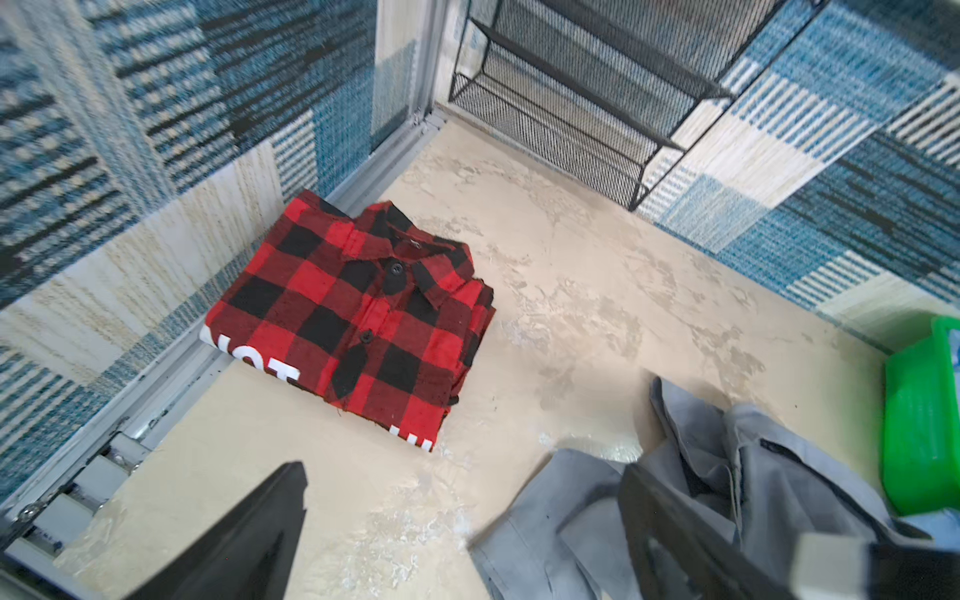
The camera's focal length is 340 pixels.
width of the red-and-black plaid shirt in scene ... 0.26 m
